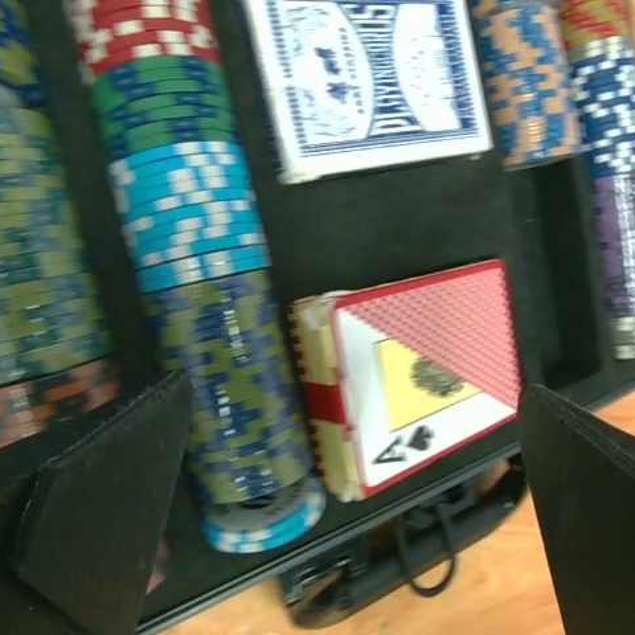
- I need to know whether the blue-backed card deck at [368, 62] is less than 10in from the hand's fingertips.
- yep
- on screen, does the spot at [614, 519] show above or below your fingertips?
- below
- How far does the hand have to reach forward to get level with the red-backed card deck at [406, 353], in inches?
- about 1.6in
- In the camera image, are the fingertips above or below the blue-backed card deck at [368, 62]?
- below
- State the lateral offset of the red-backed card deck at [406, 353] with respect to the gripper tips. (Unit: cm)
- right 1.8cm
